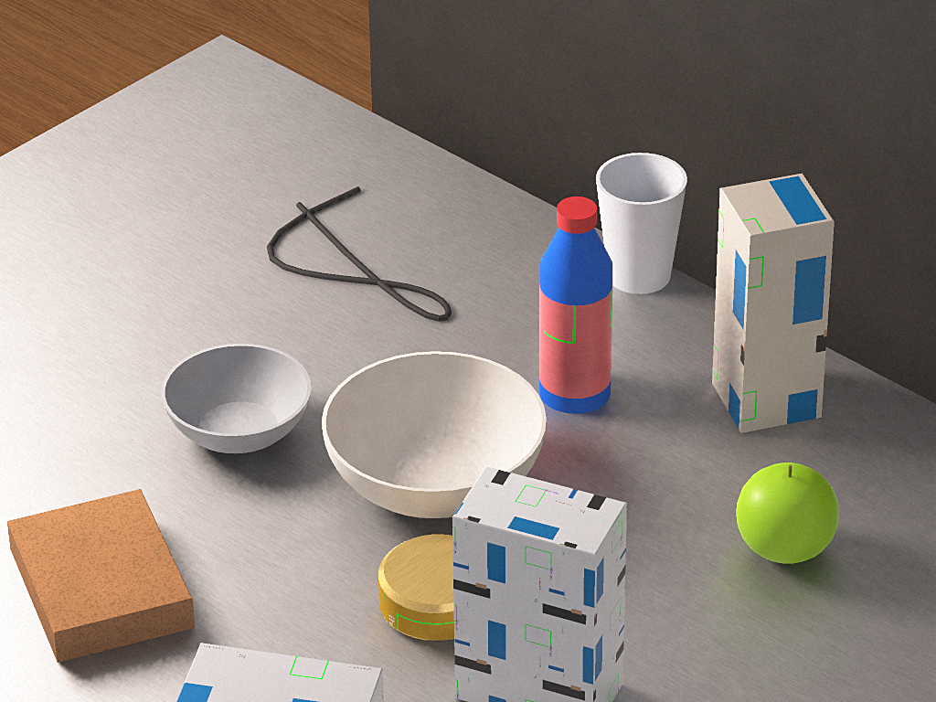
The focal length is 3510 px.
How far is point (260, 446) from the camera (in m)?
2.661
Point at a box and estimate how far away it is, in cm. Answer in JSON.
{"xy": [100, 575], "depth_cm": 253.1}
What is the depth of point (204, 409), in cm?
271.9
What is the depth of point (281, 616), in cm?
253.7
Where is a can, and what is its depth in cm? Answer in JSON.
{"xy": [420, 588], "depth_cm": 250.7}
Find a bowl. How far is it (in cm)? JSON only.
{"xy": [430, 429], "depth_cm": 269.2}
